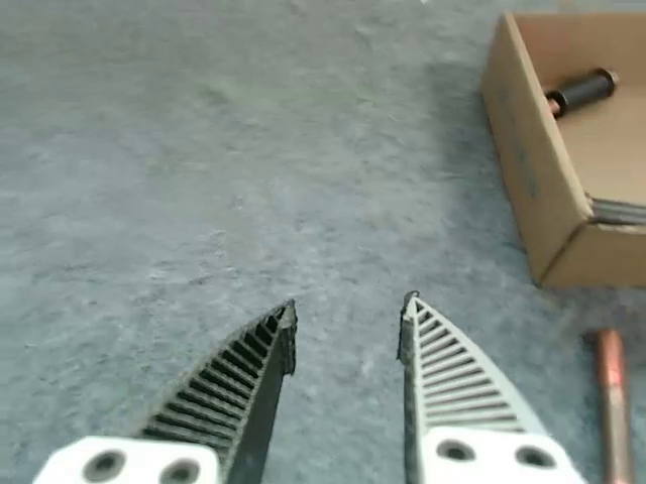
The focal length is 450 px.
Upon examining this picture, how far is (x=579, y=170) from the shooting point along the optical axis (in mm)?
245

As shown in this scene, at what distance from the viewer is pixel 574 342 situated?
7.54 inches

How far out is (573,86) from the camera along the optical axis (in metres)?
0.263

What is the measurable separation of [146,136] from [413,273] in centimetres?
18.9

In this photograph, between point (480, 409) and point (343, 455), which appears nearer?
point (480, 409)

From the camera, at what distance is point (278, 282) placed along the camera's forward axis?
0.217 metres

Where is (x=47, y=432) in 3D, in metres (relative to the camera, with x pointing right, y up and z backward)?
(-0.110, -0.076, -0.182)

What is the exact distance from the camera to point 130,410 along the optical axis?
0.185 meters

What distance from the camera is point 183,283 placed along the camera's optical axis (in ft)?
0.723

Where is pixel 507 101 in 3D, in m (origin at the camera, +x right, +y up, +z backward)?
(0.099, 0.075, -0.245)

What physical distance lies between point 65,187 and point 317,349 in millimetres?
181

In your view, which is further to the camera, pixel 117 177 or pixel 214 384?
pixel 117 177

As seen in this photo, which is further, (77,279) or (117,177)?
(117,177)

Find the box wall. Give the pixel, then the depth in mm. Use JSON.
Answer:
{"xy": [535, 171], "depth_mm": 208}

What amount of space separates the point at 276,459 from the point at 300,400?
2.3cm

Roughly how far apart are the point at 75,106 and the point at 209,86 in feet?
0.301

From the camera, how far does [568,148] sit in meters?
0.255

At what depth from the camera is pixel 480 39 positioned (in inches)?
13.05
